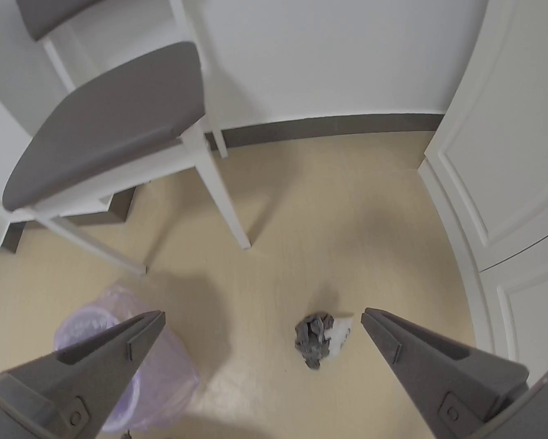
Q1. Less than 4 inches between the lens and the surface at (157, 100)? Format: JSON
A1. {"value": false}

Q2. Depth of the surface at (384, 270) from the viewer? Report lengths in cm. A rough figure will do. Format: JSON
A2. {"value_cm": 53}

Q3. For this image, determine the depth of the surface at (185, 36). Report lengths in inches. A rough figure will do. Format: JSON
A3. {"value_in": 15}

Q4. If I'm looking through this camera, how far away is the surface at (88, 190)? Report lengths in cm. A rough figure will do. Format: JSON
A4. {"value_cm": 25}

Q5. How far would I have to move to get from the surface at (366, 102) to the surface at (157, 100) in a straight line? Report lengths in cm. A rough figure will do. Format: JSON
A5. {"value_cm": 69}

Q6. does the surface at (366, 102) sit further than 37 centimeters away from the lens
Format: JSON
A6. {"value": true}

